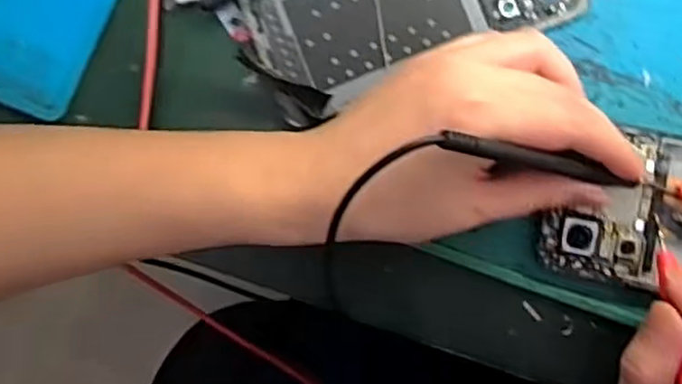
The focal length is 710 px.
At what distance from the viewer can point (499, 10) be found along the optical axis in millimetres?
334

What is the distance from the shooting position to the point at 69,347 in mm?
1113

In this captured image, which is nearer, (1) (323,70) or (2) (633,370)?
(2) (633,370)

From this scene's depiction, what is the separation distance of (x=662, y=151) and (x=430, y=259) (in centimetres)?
11.9

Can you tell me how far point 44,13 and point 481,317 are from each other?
26.1 cm

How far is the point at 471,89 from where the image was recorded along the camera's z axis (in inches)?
10.51

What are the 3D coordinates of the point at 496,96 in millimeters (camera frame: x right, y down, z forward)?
(60, -37, 265)

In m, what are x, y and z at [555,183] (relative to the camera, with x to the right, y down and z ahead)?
(0.090, -0.004, 0.294)

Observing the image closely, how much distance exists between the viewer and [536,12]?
33.2 cm

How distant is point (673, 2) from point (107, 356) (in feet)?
3.363

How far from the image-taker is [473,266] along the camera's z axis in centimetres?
33.4

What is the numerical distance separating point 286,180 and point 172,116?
0.276 ft

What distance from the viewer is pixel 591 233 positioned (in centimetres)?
32.4

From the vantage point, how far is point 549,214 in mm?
326

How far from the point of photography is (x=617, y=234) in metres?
0.324

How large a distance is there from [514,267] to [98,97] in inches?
8.59

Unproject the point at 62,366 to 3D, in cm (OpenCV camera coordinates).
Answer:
(-41.2, 25.5, 111.1)

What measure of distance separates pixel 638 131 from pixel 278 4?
0.595 feet

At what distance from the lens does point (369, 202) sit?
291 millimetres
